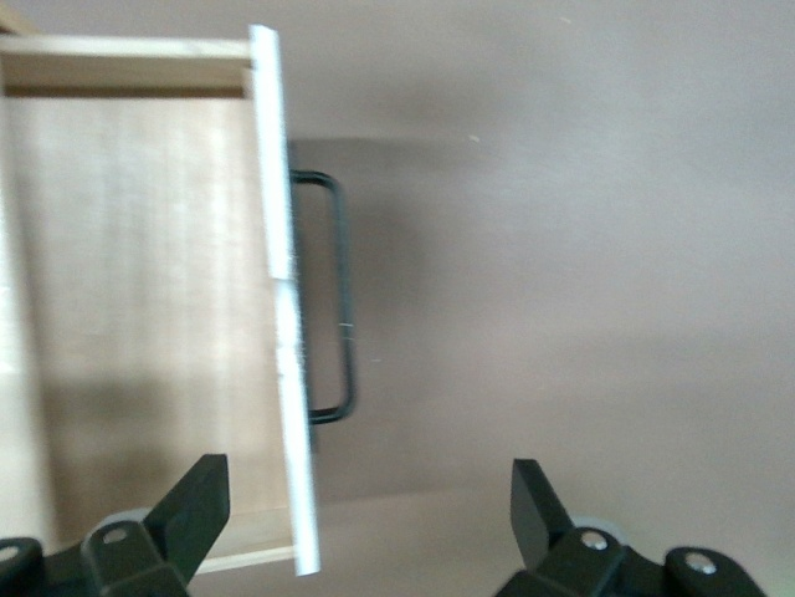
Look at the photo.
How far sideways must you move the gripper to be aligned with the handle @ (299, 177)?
0.07 m to the left to line up with the handle @ (299, 177).
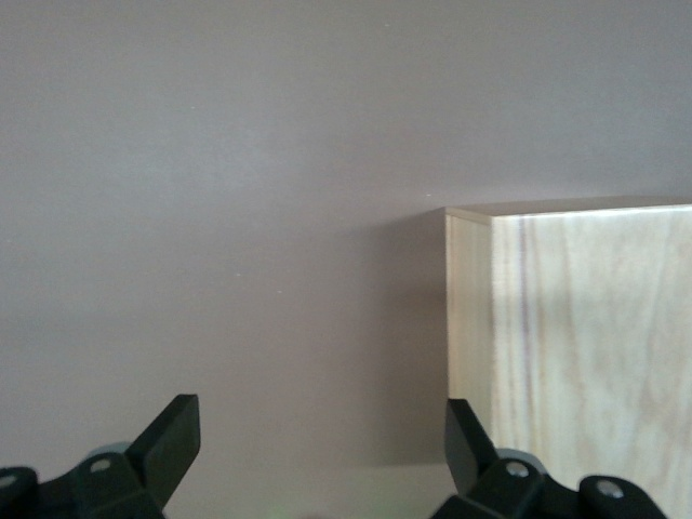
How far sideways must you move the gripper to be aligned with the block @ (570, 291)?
0.22 m to the right to line up with the block @ (570, 291).
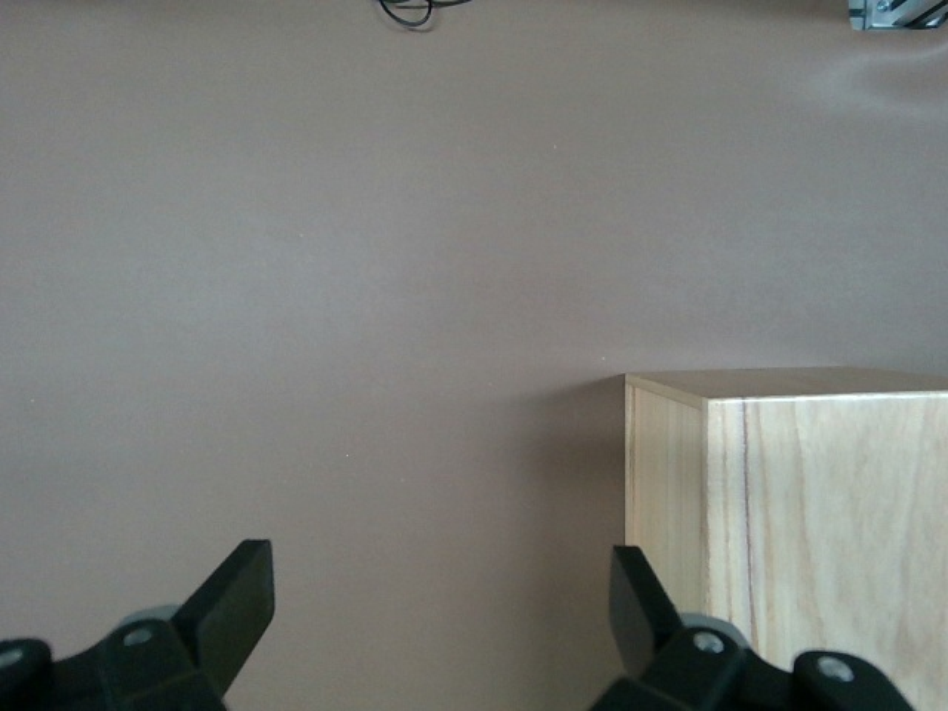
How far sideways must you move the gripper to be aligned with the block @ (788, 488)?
0.25 m to the right to line up with the block @ (788, 488).
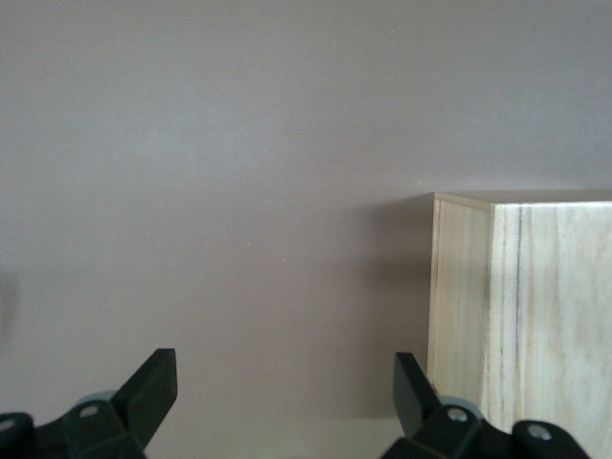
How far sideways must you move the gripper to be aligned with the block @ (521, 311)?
0.25 m to the right to line up with the block @ (521, 311).
